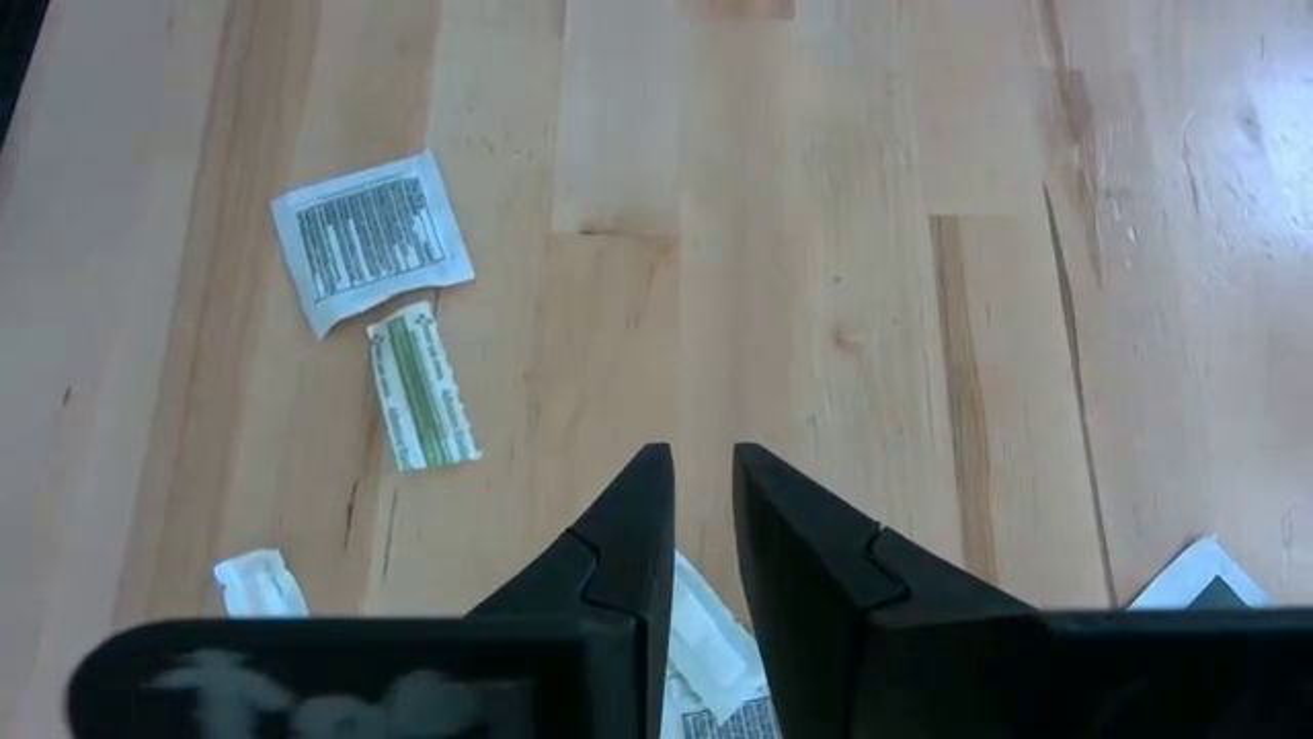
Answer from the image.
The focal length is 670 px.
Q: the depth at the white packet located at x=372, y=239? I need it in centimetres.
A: 21.8 cm from the camera.
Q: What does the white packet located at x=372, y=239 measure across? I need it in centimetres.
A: About 5.4 cm, judging by the image.
